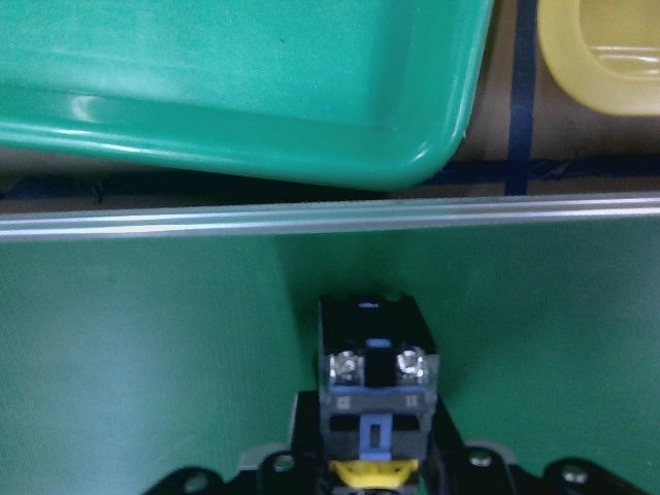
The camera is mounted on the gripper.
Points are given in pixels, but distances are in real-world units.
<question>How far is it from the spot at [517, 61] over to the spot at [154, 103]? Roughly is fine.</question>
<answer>15 centimeters</answer>
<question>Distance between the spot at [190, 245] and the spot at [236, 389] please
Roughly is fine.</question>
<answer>5 centimeters</answer>
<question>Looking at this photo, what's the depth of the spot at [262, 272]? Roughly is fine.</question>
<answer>14 centimeters</answer>
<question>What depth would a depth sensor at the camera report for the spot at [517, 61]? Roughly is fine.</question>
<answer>19 centimeters</answer>
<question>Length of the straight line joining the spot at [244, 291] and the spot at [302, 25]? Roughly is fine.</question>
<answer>11 centimeters</answer>
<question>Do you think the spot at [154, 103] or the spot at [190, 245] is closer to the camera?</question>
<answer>the spot at [190, 245]</answer>
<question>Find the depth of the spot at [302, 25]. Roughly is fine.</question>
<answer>18 centimeters</answer>
